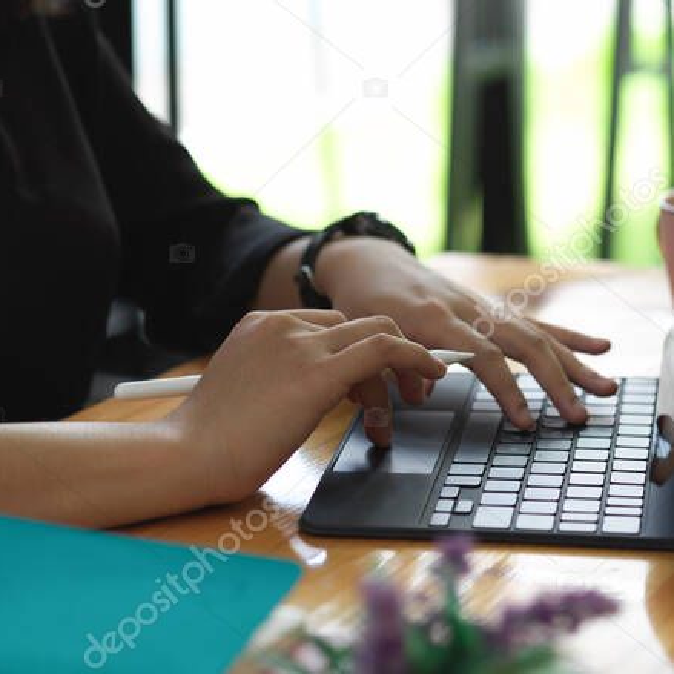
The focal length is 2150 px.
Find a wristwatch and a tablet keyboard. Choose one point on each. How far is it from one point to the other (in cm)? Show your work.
Wristwatch: pixel (335, 232), depth: about 114.7 cm
Tablet keyboard: pixel (551, 465), depth: about 91.4 cm
Offset across the image: about 15.5 cm
Depth offset = 114.7 - 91.4 = 23.3 cm
Total distance = sqrt(offset across the image^2 + depth offset^2) = sqrt(15.5^2 + 23.3^2) = 28.0 cm
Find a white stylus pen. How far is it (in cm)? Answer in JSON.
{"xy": [192, 381], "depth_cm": 98.5}
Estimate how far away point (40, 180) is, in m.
1.116
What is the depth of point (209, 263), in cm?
119.5
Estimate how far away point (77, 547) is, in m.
0.808
